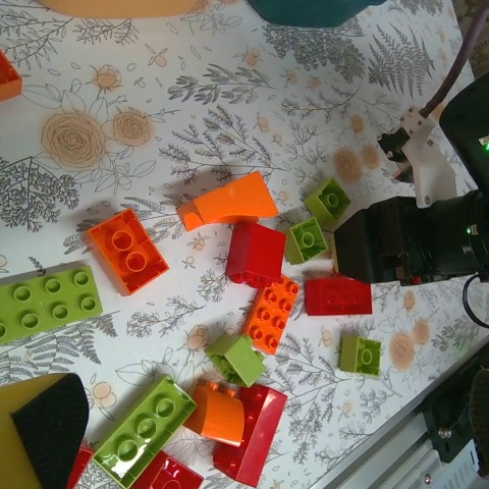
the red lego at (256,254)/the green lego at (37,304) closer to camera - The green lego
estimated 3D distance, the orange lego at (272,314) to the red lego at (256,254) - 56 mm
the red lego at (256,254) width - 42 mm
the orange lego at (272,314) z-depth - 320 mm
